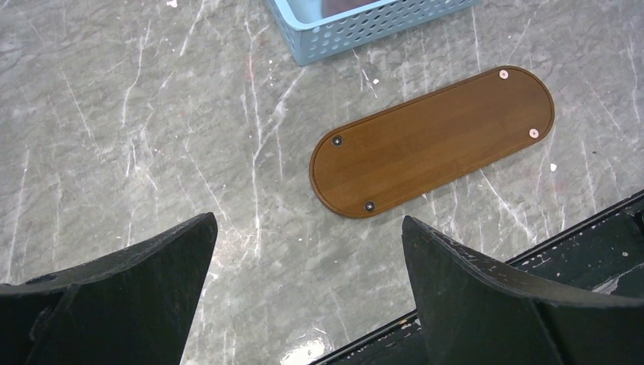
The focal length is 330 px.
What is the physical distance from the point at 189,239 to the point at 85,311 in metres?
0.052

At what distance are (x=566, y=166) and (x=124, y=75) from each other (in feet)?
1.766

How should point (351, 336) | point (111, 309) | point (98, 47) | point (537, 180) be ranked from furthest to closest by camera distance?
point (537, 180), point (98, 47), point (351, 336), point (111, 309)

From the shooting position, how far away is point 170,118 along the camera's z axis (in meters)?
0.359

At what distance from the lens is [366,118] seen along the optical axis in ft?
1.180

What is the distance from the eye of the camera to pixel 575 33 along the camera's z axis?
0.448m

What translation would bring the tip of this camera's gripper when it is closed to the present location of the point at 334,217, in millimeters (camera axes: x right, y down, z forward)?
(21, 19, 209)

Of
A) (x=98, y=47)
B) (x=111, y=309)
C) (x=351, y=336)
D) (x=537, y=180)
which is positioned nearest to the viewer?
(x=111, y=309)

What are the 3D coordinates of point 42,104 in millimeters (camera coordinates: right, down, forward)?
(-297, -85, 346)

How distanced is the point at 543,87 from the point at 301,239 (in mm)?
342

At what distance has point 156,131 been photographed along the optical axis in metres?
0.355

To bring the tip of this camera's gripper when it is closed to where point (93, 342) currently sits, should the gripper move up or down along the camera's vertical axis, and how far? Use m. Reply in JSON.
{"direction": "down", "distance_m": 0.017}

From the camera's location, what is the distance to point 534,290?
7.0 cm

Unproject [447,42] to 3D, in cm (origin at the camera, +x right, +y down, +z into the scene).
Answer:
(16.4, -18.4, 42.1)

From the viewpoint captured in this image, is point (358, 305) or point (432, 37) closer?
point (358, 305)

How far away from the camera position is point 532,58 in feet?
1.416

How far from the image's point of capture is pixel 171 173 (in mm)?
348

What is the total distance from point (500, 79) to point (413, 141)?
0.140 meters

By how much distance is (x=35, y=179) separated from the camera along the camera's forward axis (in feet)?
1.085

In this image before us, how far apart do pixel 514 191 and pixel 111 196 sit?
0.452 metres

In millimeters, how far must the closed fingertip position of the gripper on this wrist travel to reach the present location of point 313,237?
207

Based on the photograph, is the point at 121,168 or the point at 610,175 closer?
the point at 121,168

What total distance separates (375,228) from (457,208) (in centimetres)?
10.1

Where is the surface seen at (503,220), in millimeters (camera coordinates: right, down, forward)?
(213, 42, 381)

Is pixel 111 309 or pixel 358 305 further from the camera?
pixel 358 305

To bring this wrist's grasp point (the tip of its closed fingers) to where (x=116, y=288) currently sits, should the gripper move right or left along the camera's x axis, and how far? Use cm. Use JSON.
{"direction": "left", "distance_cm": 4.3}

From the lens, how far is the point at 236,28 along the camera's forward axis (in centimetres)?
39.0
